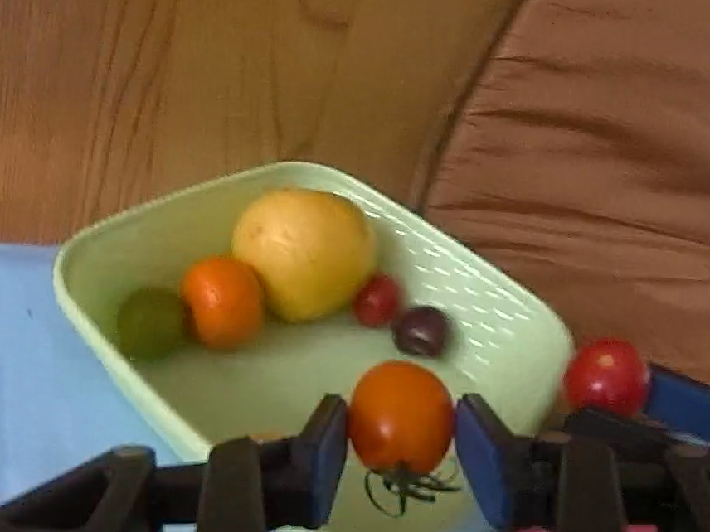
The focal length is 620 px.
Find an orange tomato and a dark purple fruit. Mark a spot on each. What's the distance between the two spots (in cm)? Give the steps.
Orange tomato: pixel (401, 415), depth ≈ 14.3 cm
Dark purple fruit: pixel (422, 330), depth ≈ 29.2 cm
Difference across the image ≈ 0.9 cm
Depth difference = 29.2 − 14.3 = 14.9 cm
Distance = √(difference across the image² + depth difference²) = √(0.9² + 14.9²) = 14.9 cm
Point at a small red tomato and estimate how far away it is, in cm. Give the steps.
Position in the image: (377, 300)
Edges: (360, 323), (397, 283)
Size in pixels = √((397 − 360)² + (323 − 283)²) = 54 px
True size ≈ 2.7 cm
Depth = focal length × true size ÷ size in pixels = 620 × 2.7 ÷ 54 = 31.0 cm
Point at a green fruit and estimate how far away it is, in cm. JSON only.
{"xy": [150, 323], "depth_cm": 23.1}
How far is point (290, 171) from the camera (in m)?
0.308
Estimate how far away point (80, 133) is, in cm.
28.3
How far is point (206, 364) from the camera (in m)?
0.252
